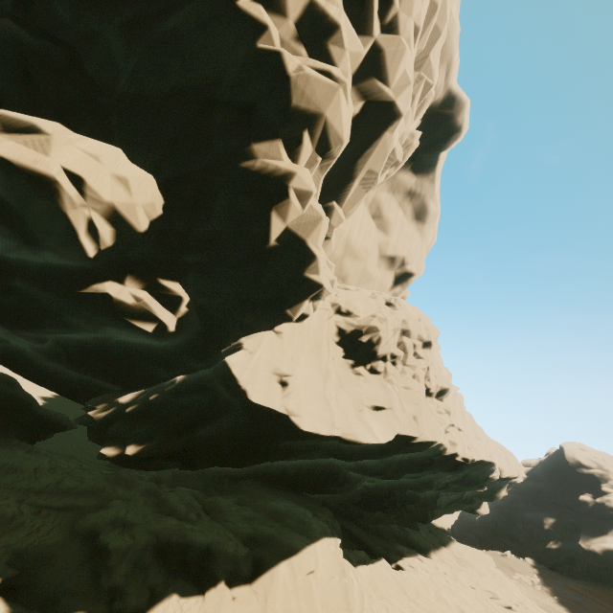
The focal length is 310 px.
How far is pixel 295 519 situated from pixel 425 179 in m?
27.5

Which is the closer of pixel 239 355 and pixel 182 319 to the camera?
pixel 239 355

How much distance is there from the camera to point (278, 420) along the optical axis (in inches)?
380

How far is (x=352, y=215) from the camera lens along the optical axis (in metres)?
21.8

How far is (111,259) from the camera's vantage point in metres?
10.6

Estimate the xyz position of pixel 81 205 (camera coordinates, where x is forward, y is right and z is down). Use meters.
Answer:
(8.63, -6.33, -2.85)

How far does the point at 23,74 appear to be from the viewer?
9.22 metres

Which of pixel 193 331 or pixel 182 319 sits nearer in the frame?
pixel 182 319

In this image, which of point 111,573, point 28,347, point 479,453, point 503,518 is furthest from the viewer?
point 503,518

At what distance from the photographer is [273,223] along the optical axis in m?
12.3

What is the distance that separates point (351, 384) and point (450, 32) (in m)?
24.5

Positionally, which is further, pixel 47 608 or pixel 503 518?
pixel 503 518

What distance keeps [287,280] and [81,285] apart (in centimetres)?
752

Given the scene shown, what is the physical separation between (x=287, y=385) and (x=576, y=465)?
70461 mm

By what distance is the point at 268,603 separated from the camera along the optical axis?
946 centimetres

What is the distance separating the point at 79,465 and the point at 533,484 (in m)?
73.5

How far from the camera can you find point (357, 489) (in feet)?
71.5

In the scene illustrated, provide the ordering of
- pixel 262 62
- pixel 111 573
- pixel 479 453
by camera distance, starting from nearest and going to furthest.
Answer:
pixel 111 573 → pixel 262 62 → pixel 479 453

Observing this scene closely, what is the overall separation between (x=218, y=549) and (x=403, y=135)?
22916 millimetres

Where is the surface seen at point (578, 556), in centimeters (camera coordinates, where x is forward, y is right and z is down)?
(4188, 3723, 3422)

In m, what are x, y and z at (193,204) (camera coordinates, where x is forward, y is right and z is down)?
(11.56, -4.25, -3.85)

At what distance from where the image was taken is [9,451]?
1213 cm

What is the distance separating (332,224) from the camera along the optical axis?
18.7m
